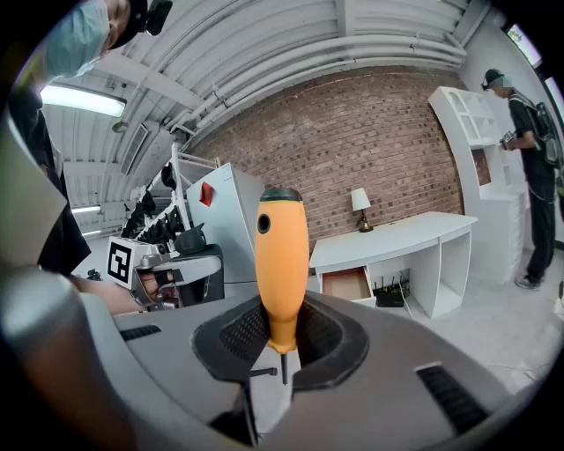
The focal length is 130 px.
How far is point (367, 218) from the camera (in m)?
1.175
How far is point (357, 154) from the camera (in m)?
1.118
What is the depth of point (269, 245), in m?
0.070
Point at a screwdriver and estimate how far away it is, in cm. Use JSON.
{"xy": [283, 263], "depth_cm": 6.9}
